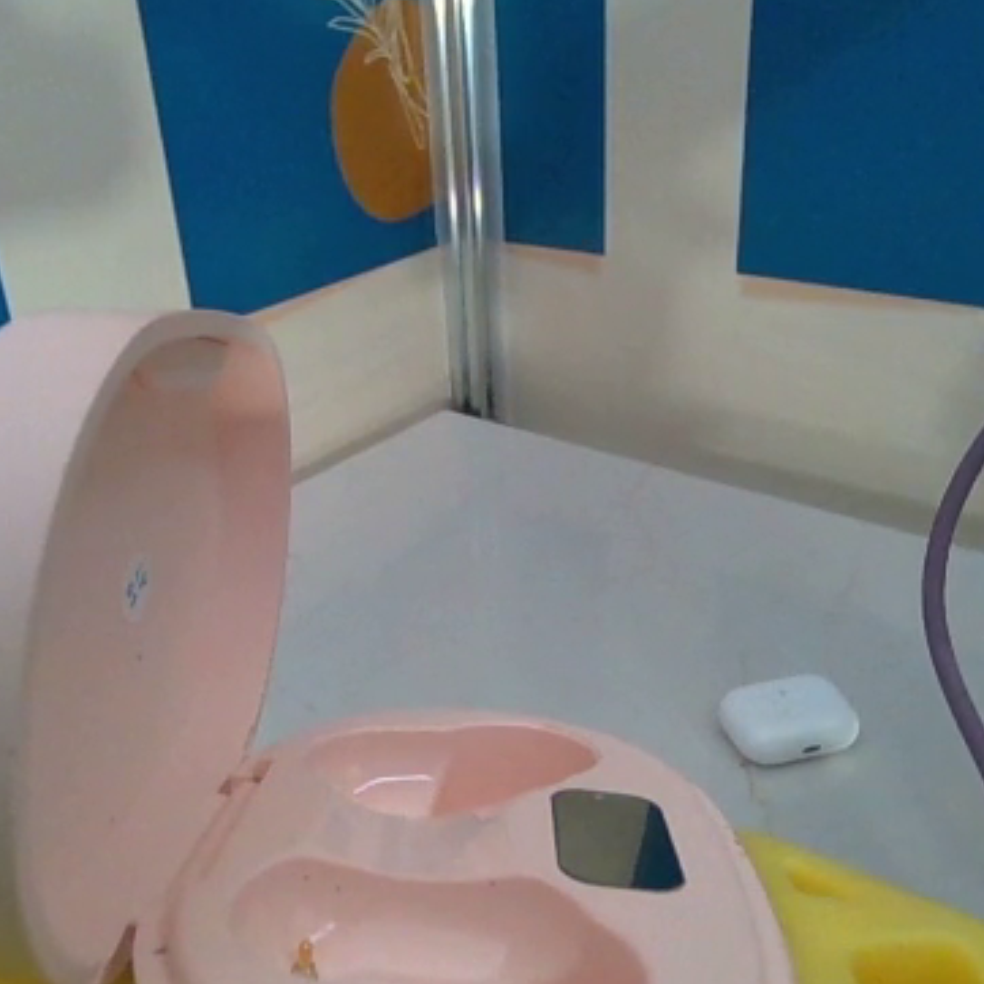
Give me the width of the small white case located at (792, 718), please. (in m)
0.042 m
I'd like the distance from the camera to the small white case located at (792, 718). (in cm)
49.3 cm
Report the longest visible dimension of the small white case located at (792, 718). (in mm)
62 mm
